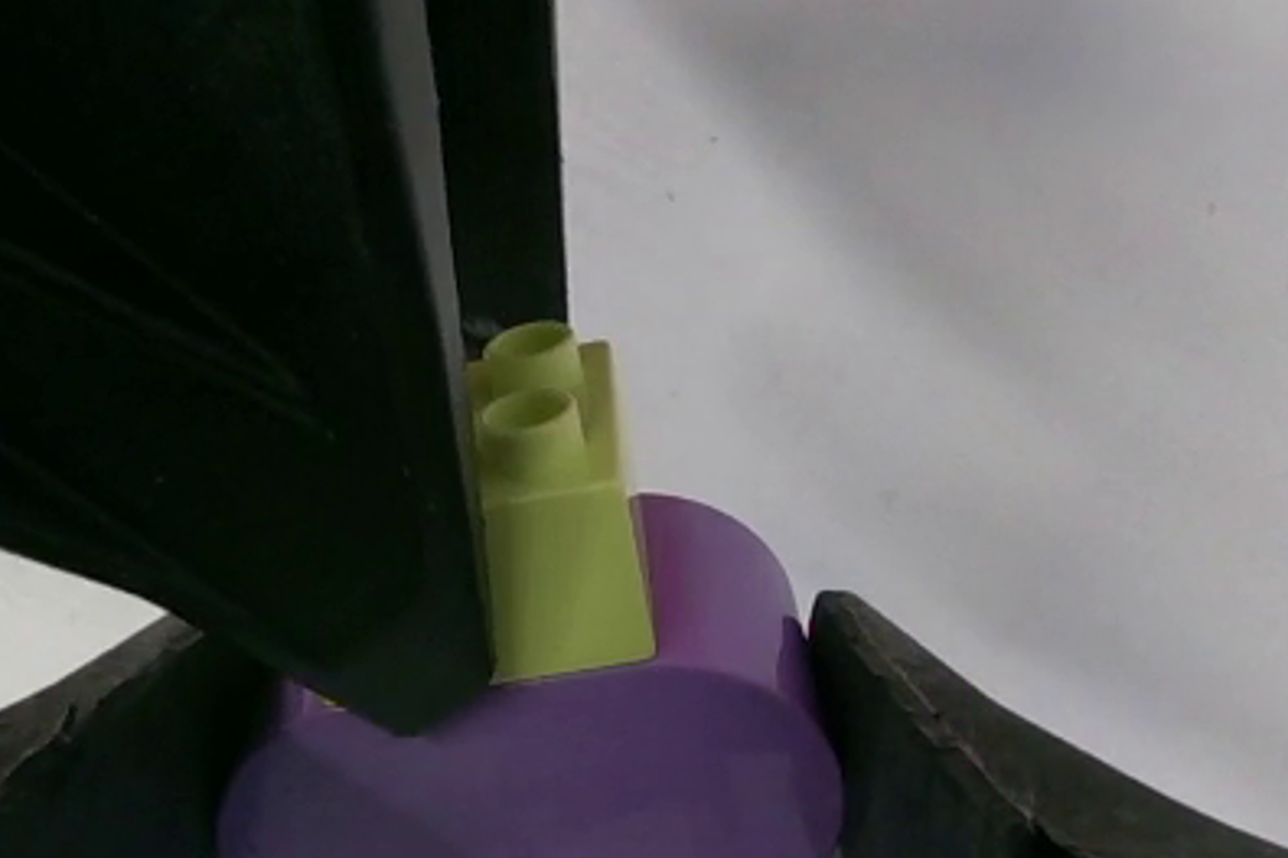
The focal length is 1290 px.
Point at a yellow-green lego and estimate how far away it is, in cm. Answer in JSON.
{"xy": [559, 513], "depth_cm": 11.3}
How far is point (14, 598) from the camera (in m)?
0.328
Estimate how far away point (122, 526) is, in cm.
9.7
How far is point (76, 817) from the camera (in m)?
0.094
